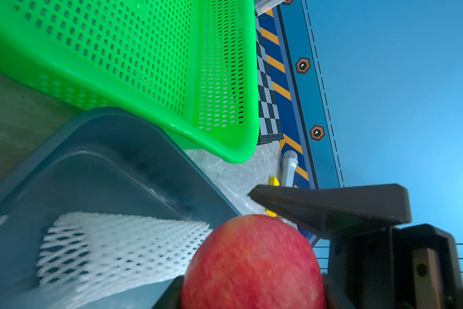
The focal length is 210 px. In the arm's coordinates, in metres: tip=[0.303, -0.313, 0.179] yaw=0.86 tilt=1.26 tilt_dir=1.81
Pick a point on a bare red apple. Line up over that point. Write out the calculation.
Bare red apple: pixel (253, 285)
Spot straight below the gripper: (73, 278)
Gap right in the image ≈ -0.020 m, after correcting for the viewing angle (in raw pixels, the point is right of the landing spot)
Gap up in the image ≈ 0.002 m
Image right, in the arm's axes = (cos(yaw), sin(yaw)) = (cos(0.86), sin(0.86)) = (0.652, 0.758)
Image up, in the arm's axes = (-sin(yaw), cos(yaw)) = (-0.758, 0.652)
Move = gap right · image right + gap up · image up = -0.020 · (0.652, 0.758) + 0.002 · (-0.758, 0.652) = (-0.015, -0.014) m
Goal = tip + move = (0.303, -0.313) + (-0.015, -0.014) = (0.288, -0.327) m
Distance to move = √((-0.015)² + (-0.014)²) = 0.021 m
Lined up before moving (within 0.02 m)? 0.021 ≥ 0.02, so no
